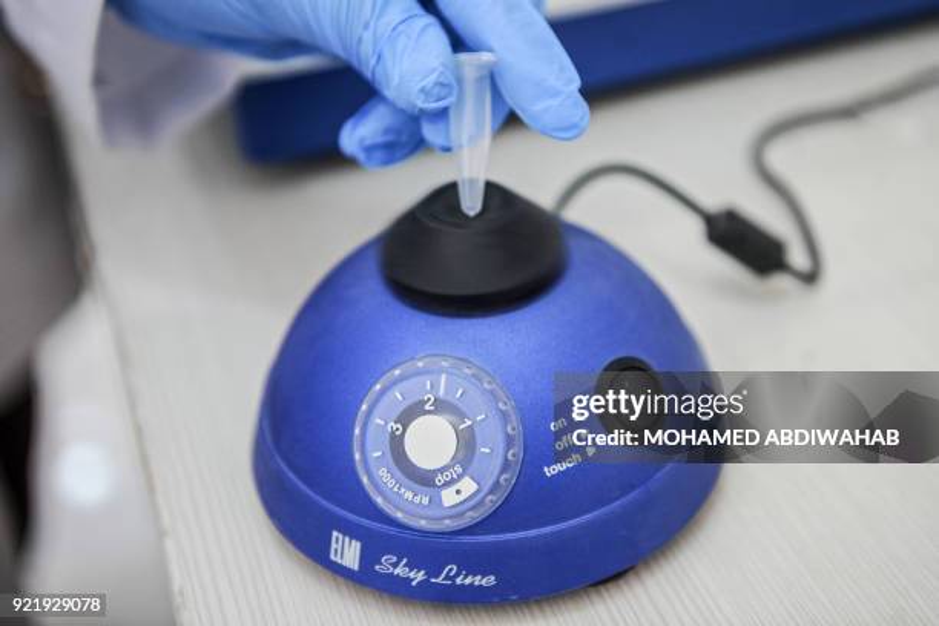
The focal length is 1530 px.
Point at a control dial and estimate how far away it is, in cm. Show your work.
Position in the image: (438, 444)
Opposite edges: (430, 356), (445, 530)
Span in the image = √((445 − 430)² + (530 − 356)²) = 175 px
Physical span ≈ 3.9 cm
Depth = focal length × physical span / span in the image = 1530 × 3.9 / 175 = 34.1 cm
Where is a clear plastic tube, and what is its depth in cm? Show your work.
Position in the image: (471, 126)
Opposite edges: (470, 217), (474, 52)
Span in the image = √((474 − 470)² + (217 − 52)²) = 165 px
Physical span ≈ 3.9 cm
Depth = focal length × physical span / span in the image = 1530 × 3.9 / 165 = 36.2 cm
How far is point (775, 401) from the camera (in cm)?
40.9
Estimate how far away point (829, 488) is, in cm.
38.8
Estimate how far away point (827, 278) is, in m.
0.46
